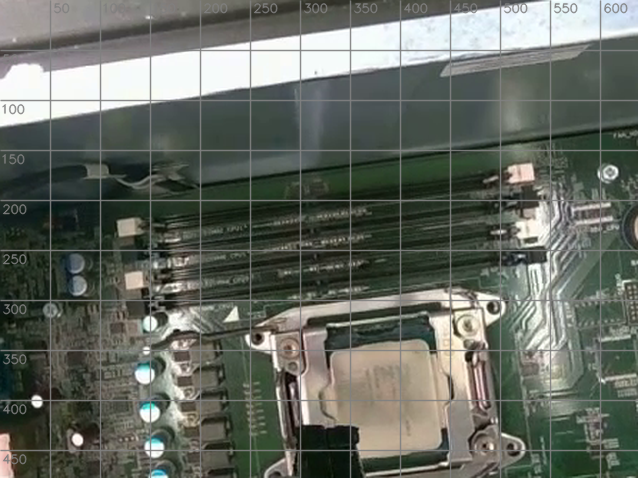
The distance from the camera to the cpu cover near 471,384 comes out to 22 centimeters.
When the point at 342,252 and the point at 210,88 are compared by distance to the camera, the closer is the point at 210,88.
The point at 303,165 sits 22 centimeters from the camera.
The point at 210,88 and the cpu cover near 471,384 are 18 centimeters apart.
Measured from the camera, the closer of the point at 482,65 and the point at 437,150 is the point at 482,65.
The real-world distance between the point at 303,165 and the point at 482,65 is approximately 10 centimeters.
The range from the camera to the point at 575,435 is 23 centimeters.
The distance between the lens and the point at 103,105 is 8 centimeters.
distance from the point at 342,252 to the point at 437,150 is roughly 5 centimeters
